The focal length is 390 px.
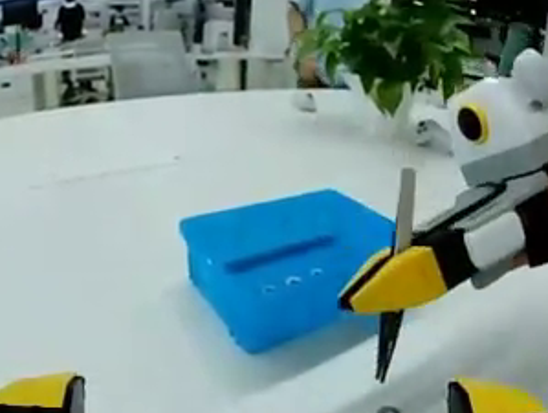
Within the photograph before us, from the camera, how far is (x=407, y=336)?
275mm

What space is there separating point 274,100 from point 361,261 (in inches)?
33.25

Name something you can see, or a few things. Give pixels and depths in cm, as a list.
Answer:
- tweezers (404, 212): 20.1 cm

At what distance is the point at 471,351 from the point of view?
0.841 feet

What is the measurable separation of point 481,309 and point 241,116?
2.378ft

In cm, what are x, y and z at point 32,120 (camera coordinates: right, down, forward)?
(-62.4, -21.8, 83.9)

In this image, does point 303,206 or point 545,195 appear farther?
point 303,206

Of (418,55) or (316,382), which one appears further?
(418,55)

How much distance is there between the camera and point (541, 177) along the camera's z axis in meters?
0.180

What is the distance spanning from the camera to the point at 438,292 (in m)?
0.179

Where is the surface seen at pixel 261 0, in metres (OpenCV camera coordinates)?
(-0.120, -1.954, 3.316)

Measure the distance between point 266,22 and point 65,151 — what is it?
311.5cm

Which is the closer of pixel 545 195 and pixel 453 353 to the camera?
pixel 545 195

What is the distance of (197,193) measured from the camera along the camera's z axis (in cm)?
49.0

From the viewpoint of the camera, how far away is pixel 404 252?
0.192 meters

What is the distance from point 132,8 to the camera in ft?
14.451

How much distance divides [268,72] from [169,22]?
1.054 m

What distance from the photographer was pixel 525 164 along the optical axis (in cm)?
19.1
